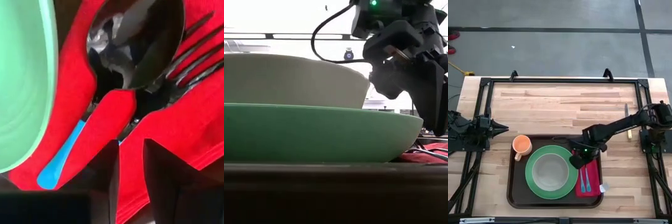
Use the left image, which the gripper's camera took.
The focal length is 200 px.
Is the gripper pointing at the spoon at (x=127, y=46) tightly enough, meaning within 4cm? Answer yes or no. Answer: no
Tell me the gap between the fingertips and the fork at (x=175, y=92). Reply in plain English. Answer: The fork at (x=175, y=92) lies roughly 3.9cm from the fingertips.
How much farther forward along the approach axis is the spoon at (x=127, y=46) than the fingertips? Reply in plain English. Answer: Projected onto the approach axis, the distance from the fingertips to the spoon at (x=127, y=46) comes to 1.2cm.
